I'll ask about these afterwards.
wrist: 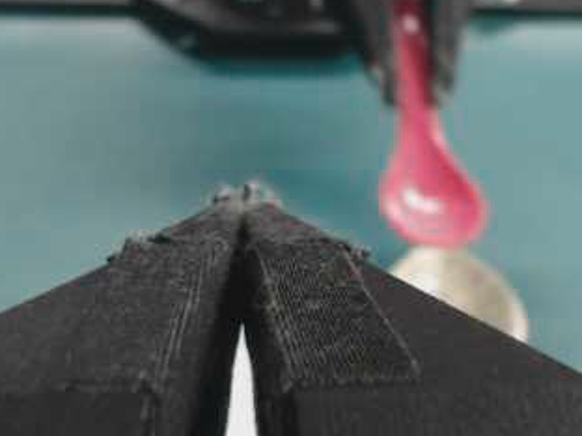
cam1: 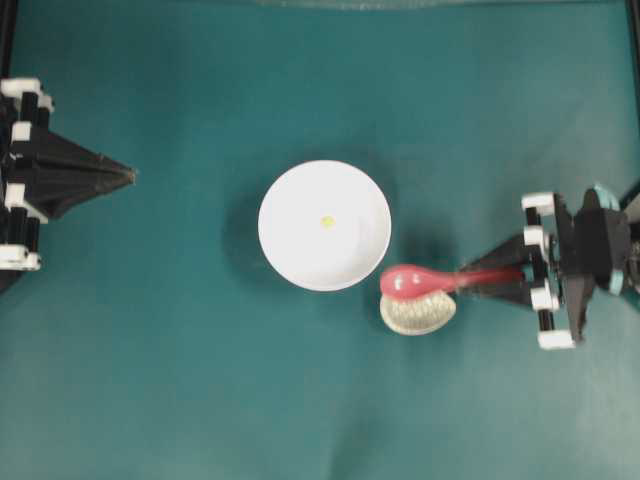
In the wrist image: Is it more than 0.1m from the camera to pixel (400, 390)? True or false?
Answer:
false
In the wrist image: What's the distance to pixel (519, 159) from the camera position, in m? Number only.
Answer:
0.607
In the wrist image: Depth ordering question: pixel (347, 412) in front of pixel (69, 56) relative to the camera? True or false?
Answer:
true
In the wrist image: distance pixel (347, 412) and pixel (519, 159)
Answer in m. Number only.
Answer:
0.554
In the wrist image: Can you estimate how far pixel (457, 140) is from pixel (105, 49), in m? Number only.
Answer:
0.205
